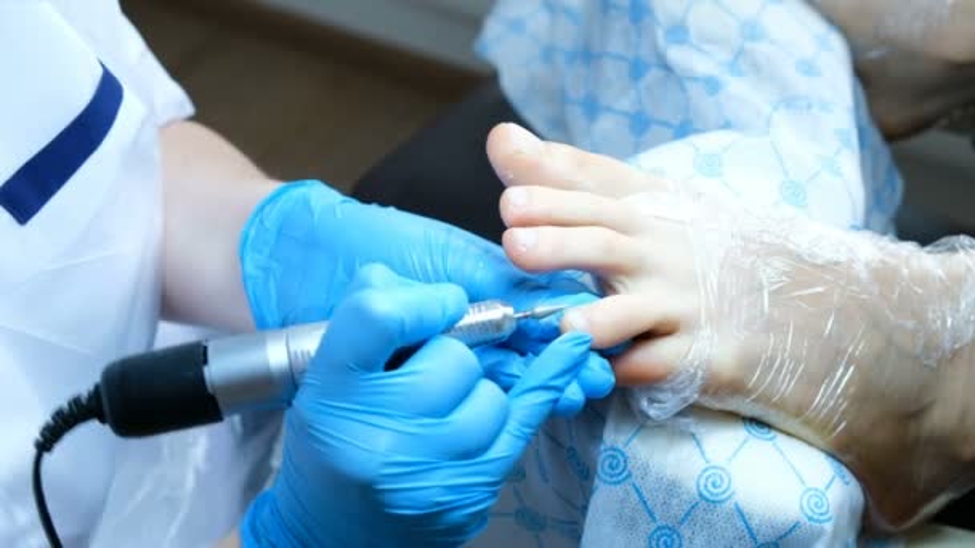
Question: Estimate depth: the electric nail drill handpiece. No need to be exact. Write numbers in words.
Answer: four hundred seventy-two millimetres

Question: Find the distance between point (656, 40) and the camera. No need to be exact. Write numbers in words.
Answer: six hundred forty-one millimetres

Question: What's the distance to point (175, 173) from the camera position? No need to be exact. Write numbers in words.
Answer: six hundred nineteen millimetres

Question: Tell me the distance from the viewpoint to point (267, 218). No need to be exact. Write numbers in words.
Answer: five hundred seventy-one millimetres

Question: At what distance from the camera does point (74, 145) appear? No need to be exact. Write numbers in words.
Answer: five hundred thirty-one millimetres

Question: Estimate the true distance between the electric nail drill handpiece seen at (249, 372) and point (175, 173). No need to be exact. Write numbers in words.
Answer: one hundred seventy-three millimetres

